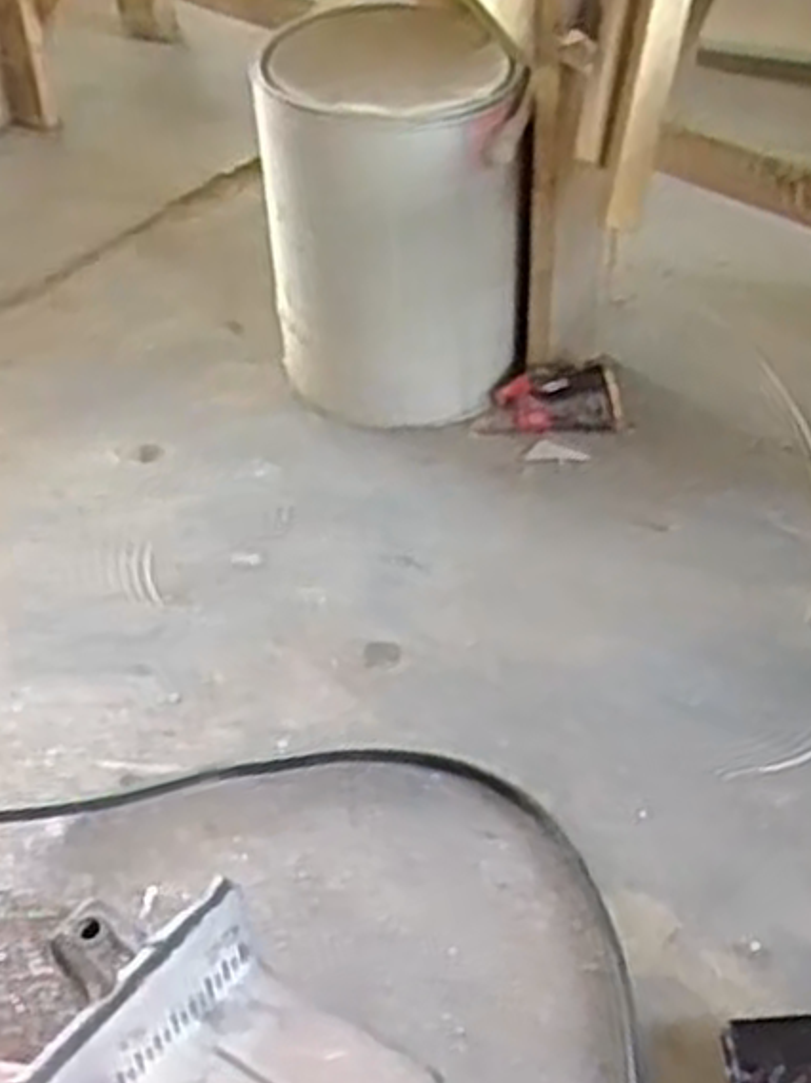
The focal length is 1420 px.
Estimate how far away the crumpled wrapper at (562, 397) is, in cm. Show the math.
Edges: (491, 398), (620, 396)
Physical size ≈ 9.4 cm
Apparent size = √((620 - 491)² + (398 - 396)²) = 129 px
Distance from the camera = focal length · physical size / apparent size = 1420 · 9.4 / 129 = 103.5 cm
